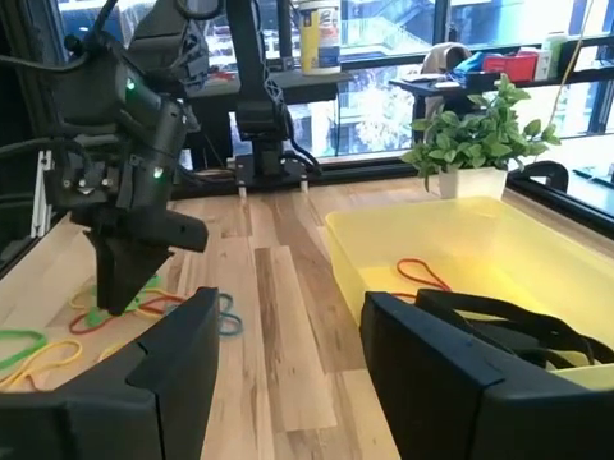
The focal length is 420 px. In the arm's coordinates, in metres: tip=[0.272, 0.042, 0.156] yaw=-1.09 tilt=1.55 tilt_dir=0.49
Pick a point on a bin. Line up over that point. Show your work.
Bin: at (479, 256)
Spot straight below the gripper: below the image
Error right in the image: about 0.217 m
Error up in the image: about 0.318 m
Image right, in the arm's axes = (cos(yaw), sin(yaw)) = (cos(-1.09), sin(-1.09)) = (0.462, -0.887)
Image up, in the arm's axes = (-sin(yaw), cos(yaw)) = (0.887, 0.462)
Move = error right * image right + error up * image up = 0.217 * (0.462, -0.887) + 0.318 * (0.887, 0.462) = (0.382, -0.046) m
Goal = tip + move = (0.272, 0.042) + (0.382, -0.046) = (0.654, -0.004) m
Distance to move = sqrt(0.382^2 + (-0.046)^2) = 0.385 m
Lined up already (within 0.02 m)? 0.385 >= 0.02, so no
